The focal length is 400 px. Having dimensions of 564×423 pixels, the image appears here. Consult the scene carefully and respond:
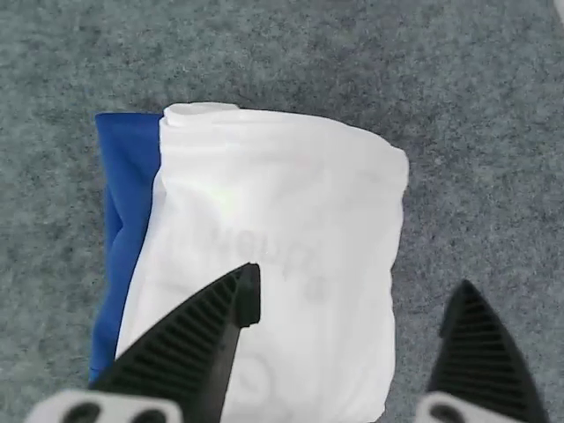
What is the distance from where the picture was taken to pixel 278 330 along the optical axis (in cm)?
20.7

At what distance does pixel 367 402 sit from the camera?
0.215 metres

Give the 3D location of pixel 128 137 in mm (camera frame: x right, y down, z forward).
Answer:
(-90, -42, 222)

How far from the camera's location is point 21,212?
0.788 ft

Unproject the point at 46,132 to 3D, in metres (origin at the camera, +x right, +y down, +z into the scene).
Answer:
(-0.151, -0.049, 0.247)

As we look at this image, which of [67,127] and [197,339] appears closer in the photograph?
[197,339]

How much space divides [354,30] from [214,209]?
0.568ft

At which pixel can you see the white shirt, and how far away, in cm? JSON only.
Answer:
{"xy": [291, 238], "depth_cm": 21.2}

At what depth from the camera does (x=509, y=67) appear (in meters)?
0.304

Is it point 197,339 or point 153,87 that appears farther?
point 153,87

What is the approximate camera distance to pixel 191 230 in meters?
0.210

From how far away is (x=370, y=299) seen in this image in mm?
217

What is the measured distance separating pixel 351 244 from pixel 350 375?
2.74 inches

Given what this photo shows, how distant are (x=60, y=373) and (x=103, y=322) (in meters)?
0.059

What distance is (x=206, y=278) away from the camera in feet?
0.682

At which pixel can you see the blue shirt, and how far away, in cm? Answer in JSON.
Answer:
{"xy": [122, 194], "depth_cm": 22.0}

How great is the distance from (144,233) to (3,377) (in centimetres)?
12.3

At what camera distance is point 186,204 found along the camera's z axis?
21.1 cm

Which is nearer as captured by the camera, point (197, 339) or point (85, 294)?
point (197, 339)
